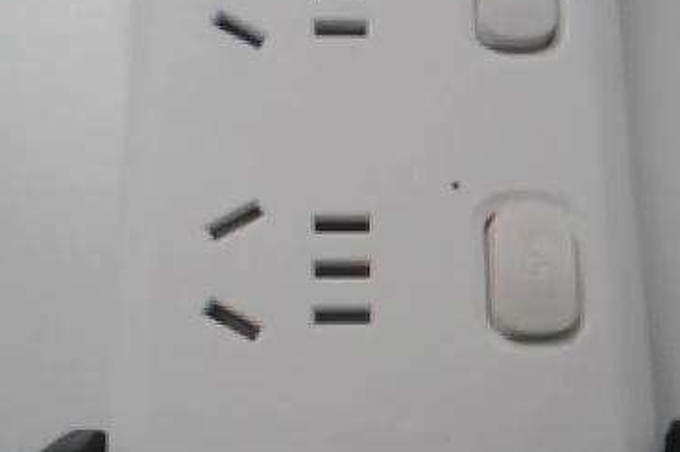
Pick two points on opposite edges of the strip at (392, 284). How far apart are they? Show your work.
True size ≈ 6.3 cm
Endpoints: (126, 284), (642, 284)
Size in pixels = 642 − 126 = 516 px
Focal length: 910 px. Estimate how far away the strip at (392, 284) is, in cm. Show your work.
Depth = focal length × true size ÷ size in pixels = 910 × 6.3 ÷ 516 = 11.1 cm
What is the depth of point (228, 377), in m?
0.104
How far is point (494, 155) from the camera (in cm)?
11.2
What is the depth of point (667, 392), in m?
0.145
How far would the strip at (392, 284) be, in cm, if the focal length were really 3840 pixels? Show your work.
Depth = focal length × true size ÷ size in pixels = 3840 × 6.3 ÷ 516 = 46.9 cm
